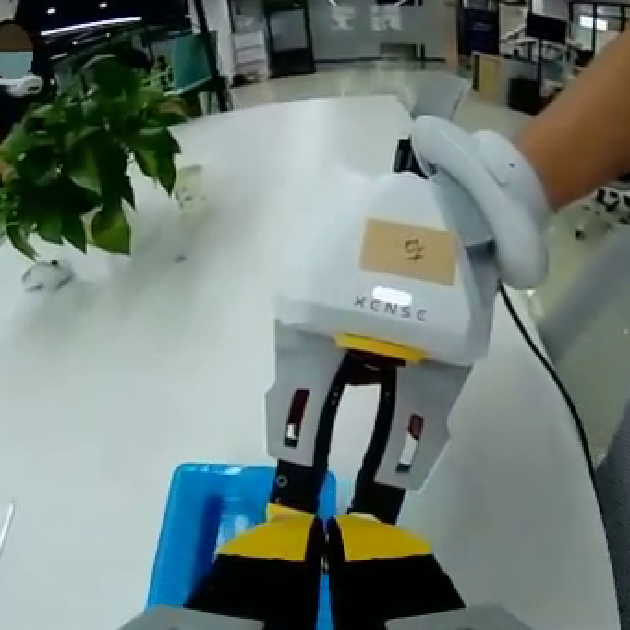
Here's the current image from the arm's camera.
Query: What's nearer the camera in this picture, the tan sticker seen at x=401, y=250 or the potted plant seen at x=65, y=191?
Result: The tan sticker.
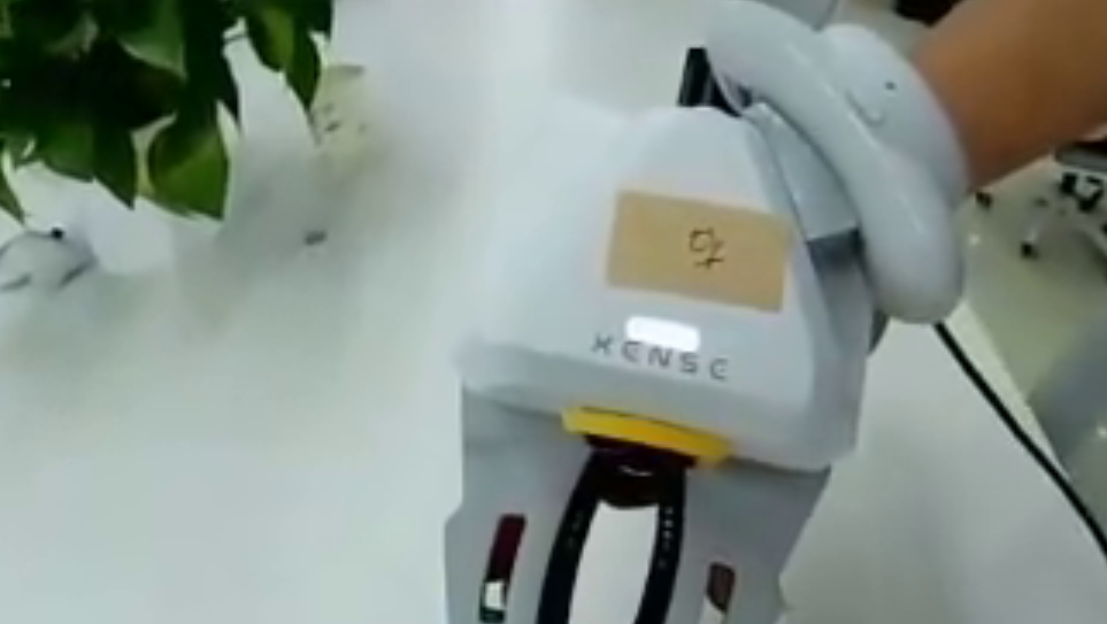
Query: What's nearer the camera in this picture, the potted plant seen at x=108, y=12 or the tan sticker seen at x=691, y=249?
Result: The tan sticker.
